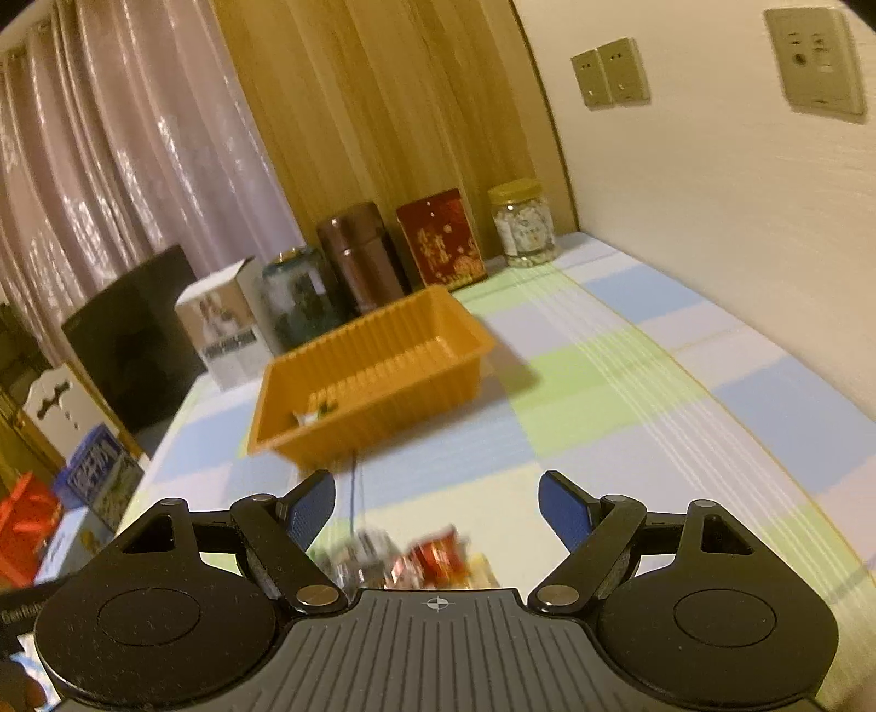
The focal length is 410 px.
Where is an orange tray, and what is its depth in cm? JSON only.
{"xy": [285, 438], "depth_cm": 38.1}
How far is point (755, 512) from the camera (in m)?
0.217
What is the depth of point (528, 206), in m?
0.627
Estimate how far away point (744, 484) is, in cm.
23.8
